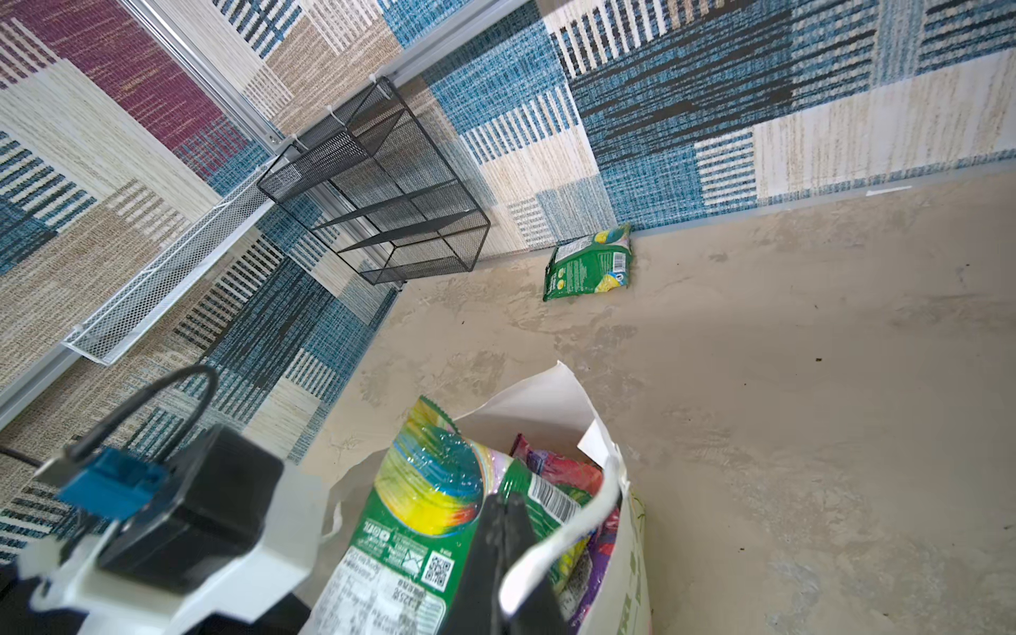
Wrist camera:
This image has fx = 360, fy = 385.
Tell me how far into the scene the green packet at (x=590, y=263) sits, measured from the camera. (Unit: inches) 23.0
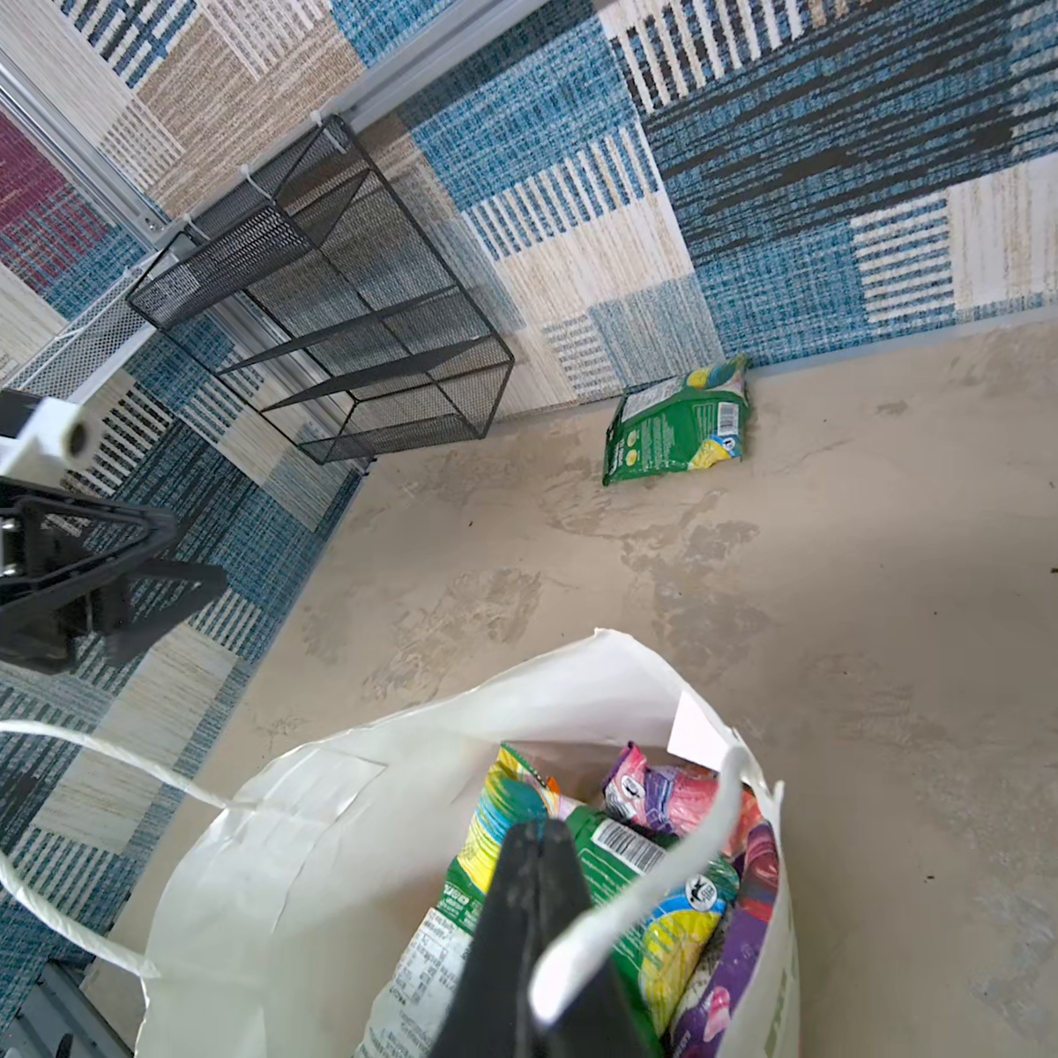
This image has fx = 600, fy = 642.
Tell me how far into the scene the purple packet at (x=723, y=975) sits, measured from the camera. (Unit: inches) 8.0
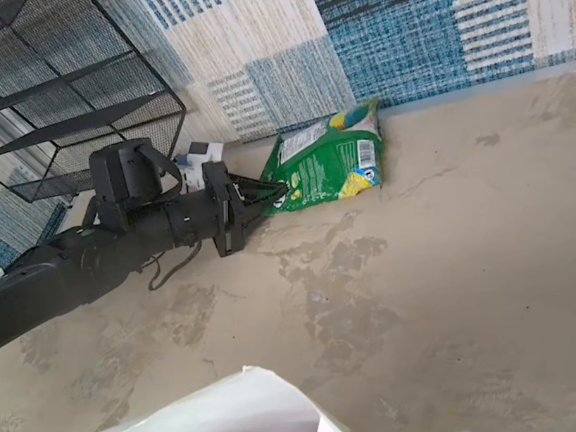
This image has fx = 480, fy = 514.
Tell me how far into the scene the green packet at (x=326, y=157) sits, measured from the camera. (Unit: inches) 22.8
